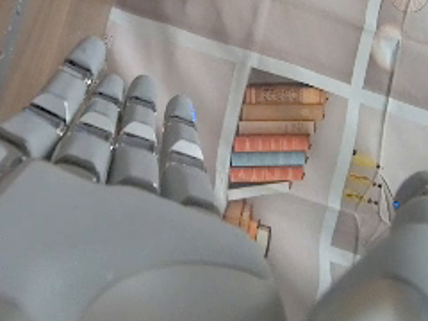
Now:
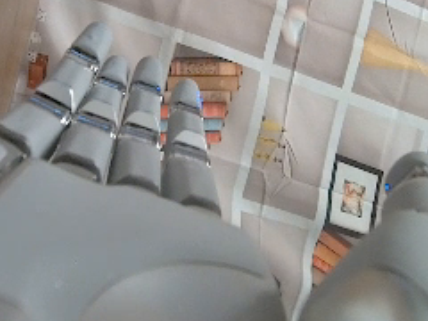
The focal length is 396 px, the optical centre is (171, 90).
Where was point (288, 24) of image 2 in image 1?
[379, 44]
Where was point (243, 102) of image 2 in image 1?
[329, 133]
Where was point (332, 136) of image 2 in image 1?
out of view
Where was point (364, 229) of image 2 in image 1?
out of view
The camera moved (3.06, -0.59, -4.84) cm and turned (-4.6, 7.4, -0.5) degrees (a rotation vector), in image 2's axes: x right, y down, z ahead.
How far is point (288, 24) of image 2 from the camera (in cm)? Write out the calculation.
Same point in image 1: (379, 44)
Lens distortion: small, but non-square pixels can throw off triangulation
Estimated depth ≈ 60.4 cm
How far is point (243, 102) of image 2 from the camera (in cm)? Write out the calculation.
Same point in image 1: (329, 133)
Lens distortion: small
Without the rotation = (329, 133) rotated by (4.6, -7.4, 0.5) degrees = (271, 101)
Shift in x = 271 − 243 = 28 px
Pixels from centre = 271 − 171 = 100 px
Depth = (focal length × move right − pixels from centre × move ahead) ÷ shift = (396 × 3.06 − 100 × (-4.84)) ÷ 28 = (1211.76 − (-484)) ÷ 28 = 1695.76 ÷ 28 = 60.6 cm
